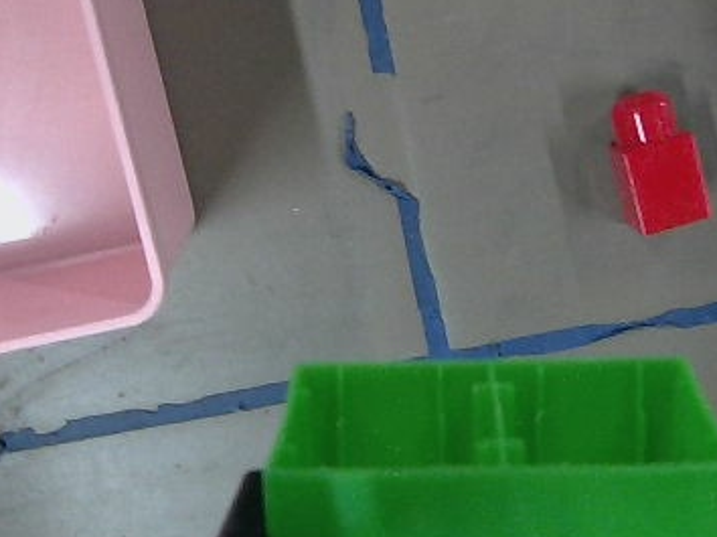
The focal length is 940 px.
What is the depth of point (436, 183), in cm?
42.3
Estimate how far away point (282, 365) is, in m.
0.43
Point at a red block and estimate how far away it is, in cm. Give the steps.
Position in the image: (653, 155)
Edge pixels: (640, 93), (672, 227)
Size in pixels = sqrt((672 - 640)**2 + (227 - 93)**2) = 138 px
True size ~ 5.8 cm
Depth = focal length * true size / size in pixels = 940 * 5.8 / 138 = 39.5 cm
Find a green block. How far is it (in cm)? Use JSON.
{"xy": [487, 509], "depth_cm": 12.1}
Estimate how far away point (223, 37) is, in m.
0.41
